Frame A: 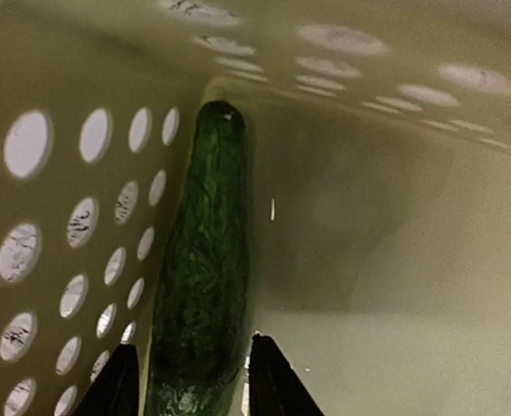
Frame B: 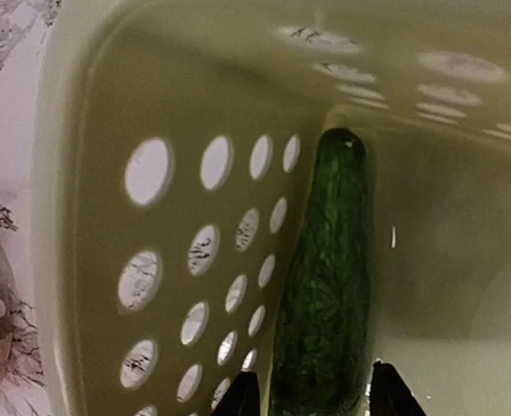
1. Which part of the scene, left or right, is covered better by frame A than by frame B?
right
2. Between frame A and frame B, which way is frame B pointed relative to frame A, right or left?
left
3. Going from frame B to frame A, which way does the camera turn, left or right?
right
